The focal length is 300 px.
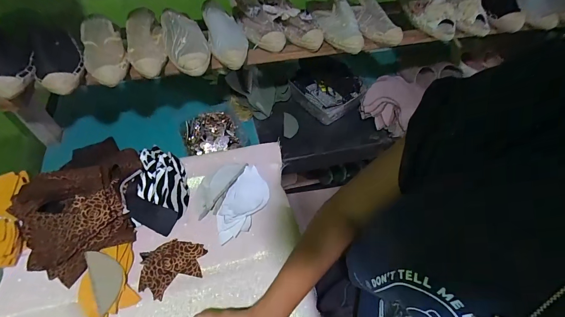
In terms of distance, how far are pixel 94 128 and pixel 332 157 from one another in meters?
0.644

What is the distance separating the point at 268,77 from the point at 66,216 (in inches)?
22.93

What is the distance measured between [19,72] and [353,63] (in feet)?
2.482

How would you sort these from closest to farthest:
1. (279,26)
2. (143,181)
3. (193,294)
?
(193,294)
(143,181)
(279,26)

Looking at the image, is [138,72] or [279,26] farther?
[279,26]

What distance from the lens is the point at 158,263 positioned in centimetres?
50.1

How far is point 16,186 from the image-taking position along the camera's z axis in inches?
21.07

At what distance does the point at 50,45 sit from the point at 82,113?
0.232 m

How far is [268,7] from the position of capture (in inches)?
24.62

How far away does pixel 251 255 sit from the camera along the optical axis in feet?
1.720

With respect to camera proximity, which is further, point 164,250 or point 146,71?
point 146,71

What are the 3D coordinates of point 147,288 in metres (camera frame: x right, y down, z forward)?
(-0.219, 0.211, 0.483)

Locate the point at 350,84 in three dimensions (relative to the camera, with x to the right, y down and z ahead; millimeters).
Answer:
(209, -229, 916)

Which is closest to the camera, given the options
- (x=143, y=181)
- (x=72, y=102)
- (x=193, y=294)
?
(x=193, y=294)

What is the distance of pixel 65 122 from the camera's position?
769 mm

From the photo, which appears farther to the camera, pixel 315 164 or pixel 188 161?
pixel 315 164

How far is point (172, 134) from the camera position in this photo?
2.684ft

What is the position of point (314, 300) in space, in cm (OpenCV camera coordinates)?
(5.3, 23.9, 49.8)

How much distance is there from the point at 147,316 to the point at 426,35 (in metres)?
0.856

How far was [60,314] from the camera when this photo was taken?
17.98 inches

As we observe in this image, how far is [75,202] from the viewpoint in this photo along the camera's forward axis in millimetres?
521

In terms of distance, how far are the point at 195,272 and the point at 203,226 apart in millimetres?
79

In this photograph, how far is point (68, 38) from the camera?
636 mm
